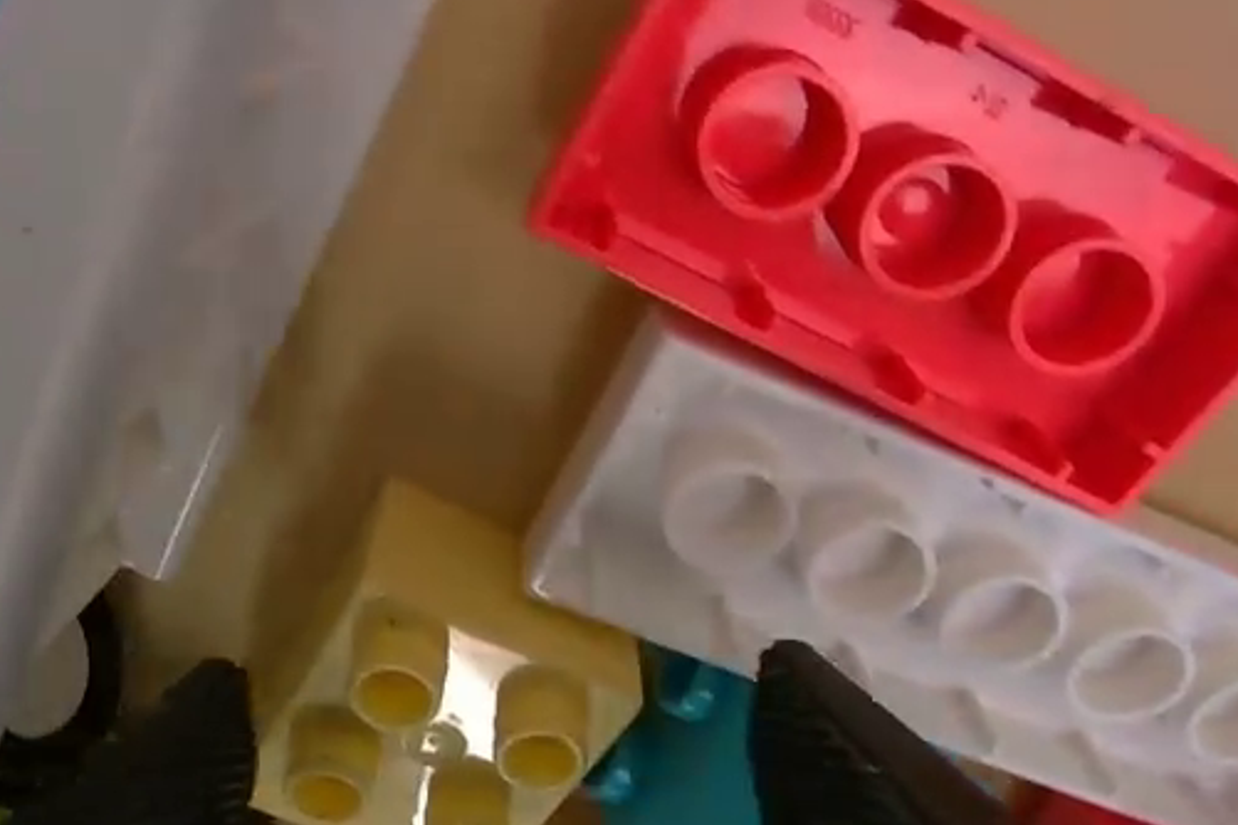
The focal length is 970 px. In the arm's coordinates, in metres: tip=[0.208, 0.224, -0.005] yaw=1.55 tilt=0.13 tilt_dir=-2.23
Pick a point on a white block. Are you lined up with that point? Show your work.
White block: pixel (848, 539)
Spot straight below the gripper: (507, 676)
Gap right in the image: about 0.033 m
Gap up in the image: about 0.015 m
Image right, in the arm's axes = (cos(yaw), sin(yaw)) = (cos(1.55), sin(1.55)) = (0.021, 1.000)
Image up, in the arm's axes = (-sin(yaw), cos(yaw)) = (-1.000, 0.021)
Move = gap right * image right + gap up * image up = 0.033 * (0.021, 1.000) + 0.015 * (-1.000, 0.021) = (-0.014, 0.033) m
Goal = tip + move = (0.208, 0.224) + (-0.014, 0.033) = (0.194, 0.257) m
Length of the move = sqrt((-0.014)^2 + 0.033^2) = 0.036 m
Lined up (within 0.02 m)? 0.036 >= 0.02, so no
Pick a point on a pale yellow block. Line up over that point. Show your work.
Pale yellow block: pixel (406, 584)
Spot straight below the gripper: (507, 676)
Gap right in the image: about -0.010 m
Gap up in the image: about 0.009 m
Image right, in the arm's axes = (cos(yaw), sin(yaw)) = (cos(1.55), sin(1.55)) = (0.021, 1.000)
Image up, in the arm's axes = (-sin(yaw), cos(yaw)) = (-1.000, 0.021)
Move = gap right * image right + gap up * image up = -0.010 * (0.021, 1.000) + 0.009 * (-1.000, 0.021) = (-0.009, -0.010) m
Goal = tip + move = (0.208, 0.224) + (-0.009, -0.010) = (0.199, 0.214) m
Length of the move = sqrt((-0.009)^2 + (-0.010)^2) = 0.013 m
Lined up to begin with (within 0.02 m)? 0.013 < 0.02, so yes
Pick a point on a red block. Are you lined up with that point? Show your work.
Red block: pixel (883, 211)
Spot straight below the gripper: (507, 676)
Gap right in the image: about 0.033 m
Gap up in the image: about 0.047 m
Image right, in the arm's axes = (cos(yaw), sin(yaw)) = (cos(1.55), sin(1.55)) = (0.021, 1.000)
Image up, in the arm's axes = (-sin(yaw), cos(yaw)) = (-1.000, 0.021)
Move = gap right * image right + gap up * image up = 0.033 * (0.021, 1.000) + 0.047 * (-1.000, 0.021) = (-0.046, 0.034) m
Goal = tip + move = (0.208, 0.224) + (-0.046, 0.034) = (0.162, 0.258) m
Length of the move = sqrt((-0.046)^2 + 0.034^2) = 0.057 m
Lined up (within 0.02 m)? 0.057 >= 0.02, so no
